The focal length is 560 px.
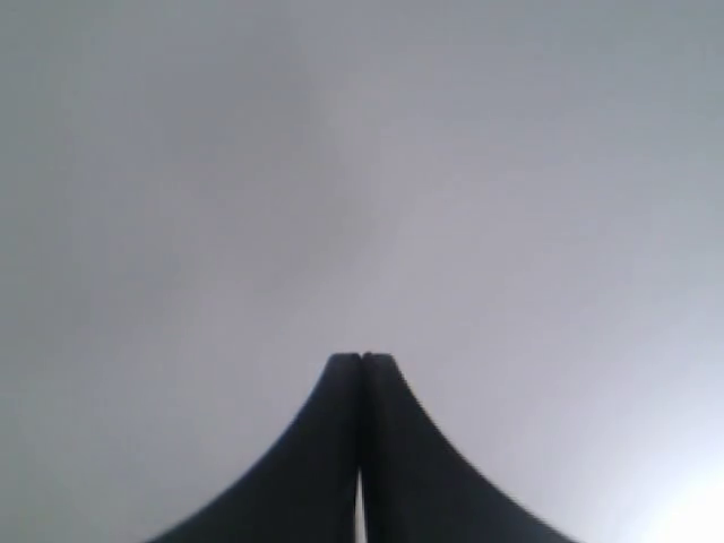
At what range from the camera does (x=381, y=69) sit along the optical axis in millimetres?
559

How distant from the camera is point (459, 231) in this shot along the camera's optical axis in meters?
0.581

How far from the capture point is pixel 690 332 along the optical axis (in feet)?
1.980

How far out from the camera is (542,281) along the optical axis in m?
0.586

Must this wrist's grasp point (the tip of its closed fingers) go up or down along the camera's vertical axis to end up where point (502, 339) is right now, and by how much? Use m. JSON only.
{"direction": "down", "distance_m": 0.068}

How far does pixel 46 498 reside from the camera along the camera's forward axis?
604 millimetres

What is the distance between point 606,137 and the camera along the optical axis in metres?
0.552

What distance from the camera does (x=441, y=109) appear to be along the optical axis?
0.562 metres

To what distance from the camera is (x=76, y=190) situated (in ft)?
1.863

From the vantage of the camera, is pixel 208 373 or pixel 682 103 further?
pixel 208 373

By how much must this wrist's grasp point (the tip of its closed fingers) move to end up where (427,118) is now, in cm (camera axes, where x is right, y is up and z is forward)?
(6.7, 16.2, 44.6)

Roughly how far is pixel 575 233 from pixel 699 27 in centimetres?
22.6

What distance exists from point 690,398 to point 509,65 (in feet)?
1.369

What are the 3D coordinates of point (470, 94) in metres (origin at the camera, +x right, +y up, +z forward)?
(0.109, 0.151, 0.555)

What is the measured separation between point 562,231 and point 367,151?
21.8 cm

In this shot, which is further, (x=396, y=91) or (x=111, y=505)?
(x=111, y=505)

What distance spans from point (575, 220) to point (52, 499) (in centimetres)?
62.8

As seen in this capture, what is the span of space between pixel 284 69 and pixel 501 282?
0.313 meters

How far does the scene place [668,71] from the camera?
543 mm

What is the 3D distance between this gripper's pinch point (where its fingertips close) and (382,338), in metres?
0.491

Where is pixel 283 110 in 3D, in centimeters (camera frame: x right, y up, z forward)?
(-7.8, 13.9, 57.1)

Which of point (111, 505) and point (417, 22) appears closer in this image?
point (417, 22)

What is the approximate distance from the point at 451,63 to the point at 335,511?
1.761ft

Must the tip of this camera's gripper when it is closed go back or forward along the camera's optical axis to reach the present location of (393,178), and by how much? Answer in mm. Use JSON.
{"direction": "forward", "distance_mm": 461}

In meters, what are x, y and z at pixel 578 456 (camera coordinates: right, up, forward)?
(0.243, -0.233, 0.624)
